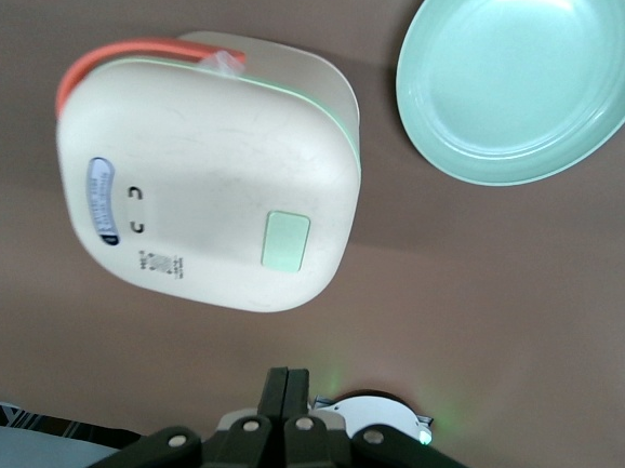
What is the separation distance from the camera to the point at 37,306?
23.60 inches

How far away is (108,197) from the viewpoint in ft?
0.831

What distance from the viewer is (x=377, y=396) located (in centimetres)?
61.9

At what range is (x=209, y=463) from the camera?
88 millimetres

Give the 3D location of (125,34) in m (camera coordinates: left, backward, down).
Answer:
(0.169, -0.378, -0.181)

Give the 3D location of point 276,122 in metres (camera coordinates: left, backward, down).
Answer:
(0.019, -0.225, -0.060)

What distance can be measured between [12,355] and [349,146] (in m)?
0.706

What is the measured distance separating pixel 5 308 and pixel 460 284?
63.6 centimetres

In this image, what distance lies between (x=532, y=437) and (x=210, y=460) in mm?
705

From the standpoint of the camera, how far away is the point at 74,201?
0.862 ft

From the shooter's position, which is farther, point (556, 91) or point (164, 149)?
point (556, 91)

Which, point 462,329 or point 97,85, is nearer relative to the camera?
point 97,85

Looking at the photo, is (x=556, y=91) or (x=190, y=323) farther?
(x=190, y=323)

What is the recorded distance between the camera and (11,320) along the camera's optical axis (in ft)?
2.044

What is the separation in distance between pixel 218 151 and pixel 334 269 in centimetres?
11.1

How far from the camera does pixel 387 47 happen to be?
35.8 centimetres

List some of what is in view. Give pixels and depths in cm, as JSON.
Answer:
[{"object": "cooker", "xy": [207, 184], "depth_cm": 24.1}, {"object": "button", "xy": [287, 241], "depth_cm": 25.7}]

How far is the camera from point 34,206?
19.70 inches
